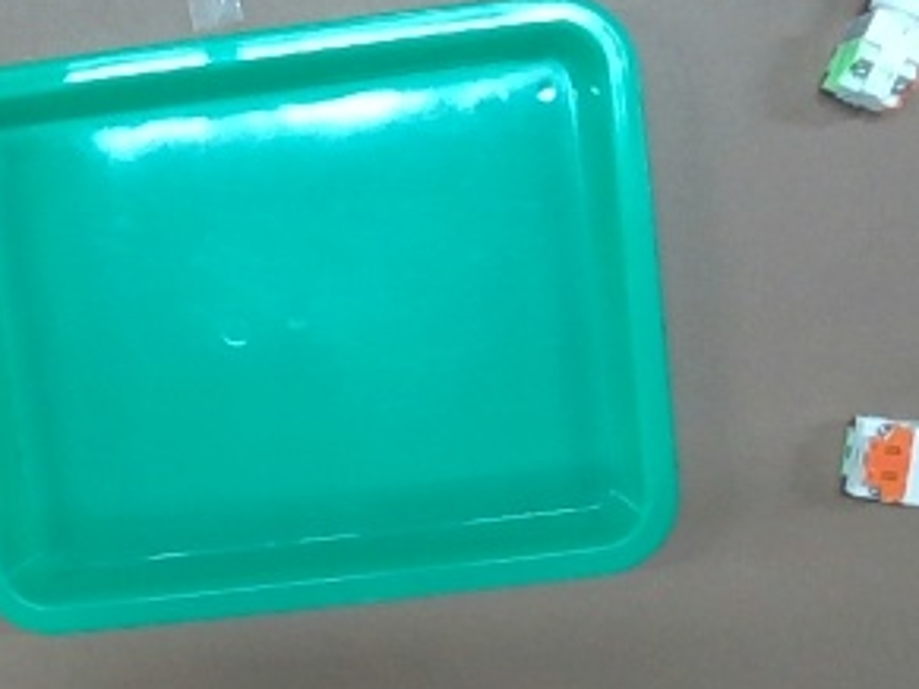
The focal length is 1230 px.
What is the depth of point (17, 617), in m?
0.578
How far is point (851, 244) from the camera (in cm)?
57.8
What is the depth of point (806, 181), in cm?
57.4
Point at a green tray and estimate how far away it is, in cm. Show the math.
Location: (301, 301)
Opposite edges: (262, 33), (333, 601)
Size in the image = sqrt((333 - 262)^2 + (601 - 33)^2) = 572 px
Actual size ≈ 26.3 cm
Distance = focal length * actual size / size in the image = 1230 * 26.3 / 572 = 56.6 cm
